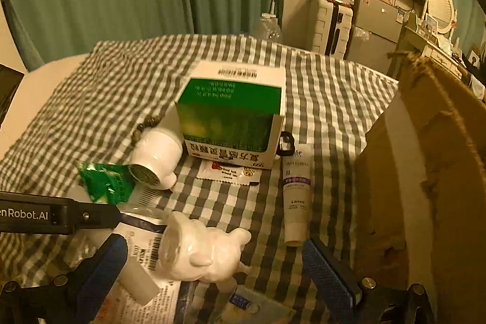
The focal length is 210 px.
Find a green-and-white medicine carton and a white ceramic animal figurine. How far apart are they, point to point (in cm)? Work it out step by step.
Green-and-white medicine carton: pixel (233, 114), depth ≈ 15.8 cm
White ceramic animal figurine: pixel (202, 250), depth ≈ 13.5 cm
Gap in the image plane ≈ 10.0 cm
Depth gap = 15.8 − 13.5 = 2.3 cm
Distance = √(gap in the image plane² + depth gap²) = √(10.0² + 2.3²) = 10.3 cm
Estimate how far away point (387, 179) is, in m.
0.117
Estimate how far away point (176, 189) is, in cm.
20.4
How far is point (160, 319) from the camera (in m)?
0.127
